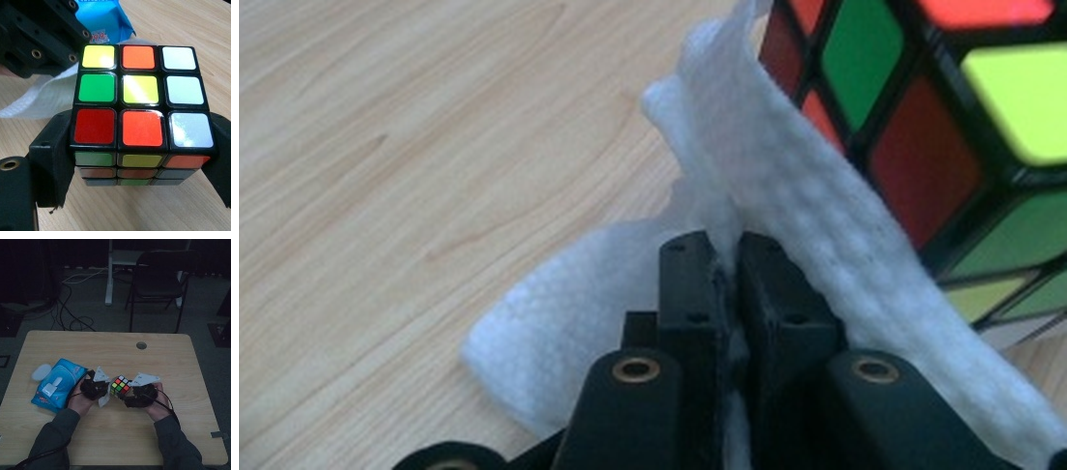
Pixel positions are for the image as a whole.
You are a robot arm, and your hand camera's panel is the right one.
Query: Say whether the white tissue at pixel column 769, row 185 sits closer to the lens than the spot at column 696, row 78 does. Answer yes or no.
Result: yes
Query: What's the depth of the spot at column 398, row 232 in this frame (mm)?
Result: 192 mm
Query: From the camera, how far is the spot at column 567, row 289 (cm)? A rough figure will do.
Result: 16 cm
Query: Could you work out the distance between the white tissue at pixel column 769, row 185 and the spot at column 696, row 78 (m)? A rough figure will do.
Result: 0.04 m
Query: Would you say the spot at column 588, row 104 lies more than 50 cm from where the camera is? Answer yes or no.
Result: no
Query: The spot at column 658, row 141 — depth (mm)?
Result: 210 mm
